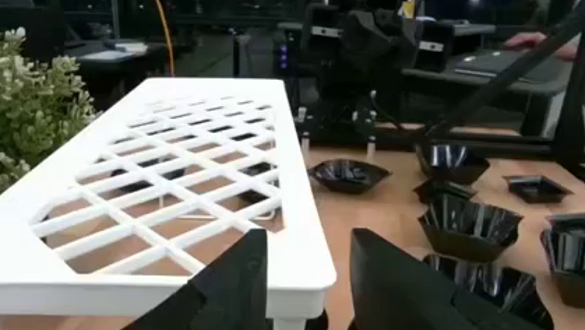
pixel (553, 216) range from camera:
531 millimeters.
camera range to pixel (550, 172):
699 millimeters.
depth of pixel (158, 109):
380 millimeters.
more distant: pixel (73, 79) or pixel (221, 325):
Pixel (73, 79).
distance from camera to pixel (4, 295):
142 millimeters.
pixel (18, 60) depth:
287 millimeters.
